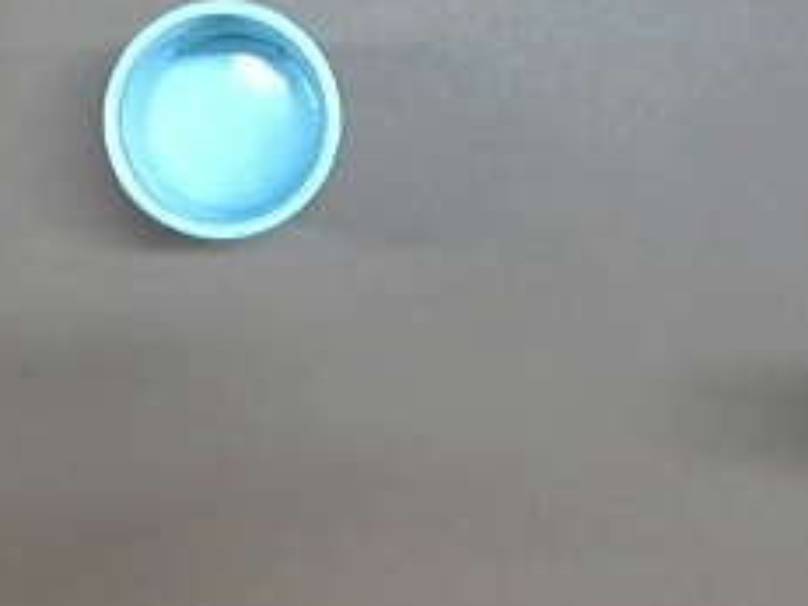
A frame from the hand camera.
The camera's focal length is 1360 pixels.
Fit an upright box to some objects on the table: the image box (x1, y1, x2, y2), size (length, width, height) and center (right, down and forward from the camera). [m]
- light blue round bowl: [105, 0, 343, 238], [0.090, 0.088, 0.086], [-0.073, -0.075, 0.558] m

